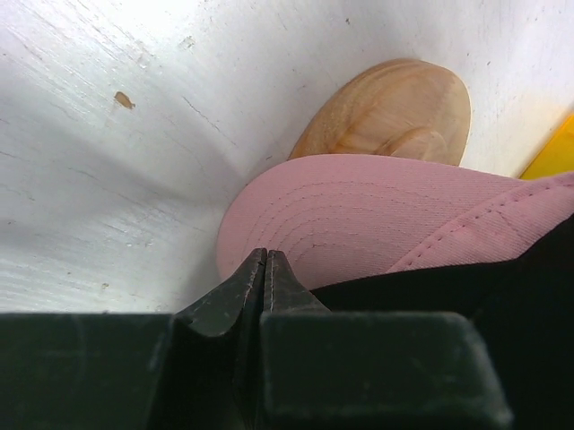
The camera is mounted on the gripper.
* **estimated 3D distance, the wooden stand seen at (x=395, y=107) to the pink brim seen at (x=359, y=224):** 8 centimetres
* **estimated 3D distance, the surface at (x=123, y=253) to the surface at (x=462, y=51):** 23 centimetres
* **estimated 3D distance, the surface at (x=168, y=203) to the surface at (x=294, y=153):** 7 centimetres
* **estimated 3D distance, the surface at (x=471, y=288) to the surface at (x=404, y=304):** 2 centimetres
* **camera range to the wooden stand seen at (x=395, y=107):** 17 centimetres
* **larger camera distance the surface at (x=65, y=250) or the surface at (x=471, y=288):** The surface at (x=65, y=250)
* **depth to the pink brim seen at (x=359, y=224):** 13 centimetres
